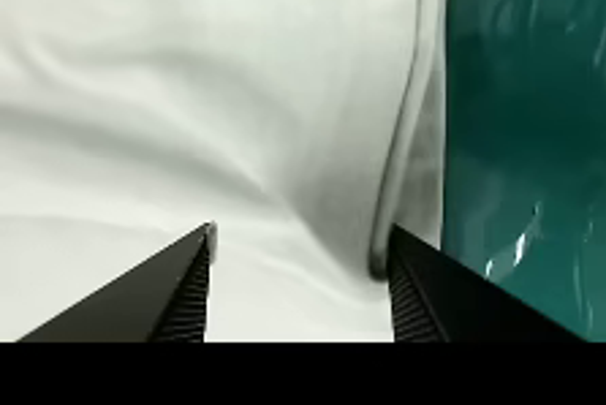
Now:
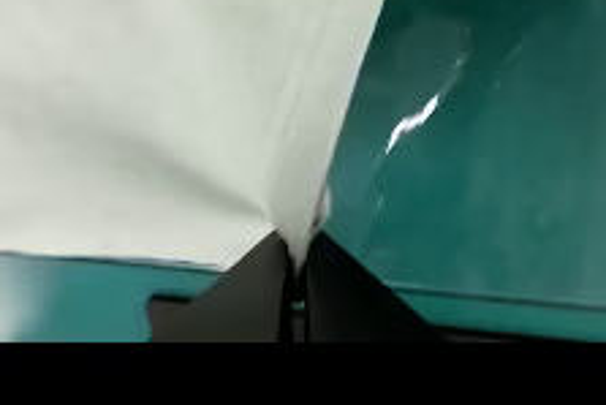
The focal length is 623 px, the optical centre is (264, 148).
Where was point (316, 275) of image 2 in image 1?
on the gripper
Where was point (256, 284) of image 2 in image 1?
on the gripper
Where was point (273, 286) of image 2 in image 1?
on the gripper
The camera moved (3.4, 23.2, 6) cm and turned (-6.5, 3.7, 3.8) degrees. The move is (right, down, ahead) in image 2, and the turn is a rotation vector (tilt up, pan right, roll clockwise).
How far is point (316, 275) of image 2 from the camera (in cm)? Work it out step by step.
Match in image 1: it moves with the camera, so can't triangulate
Depth: about 13.6 cm
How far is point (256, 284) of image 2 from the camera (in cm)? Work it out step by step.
Match in image 1: it moves with the camera, so can't triangulate
Depth: about 12.5 cm
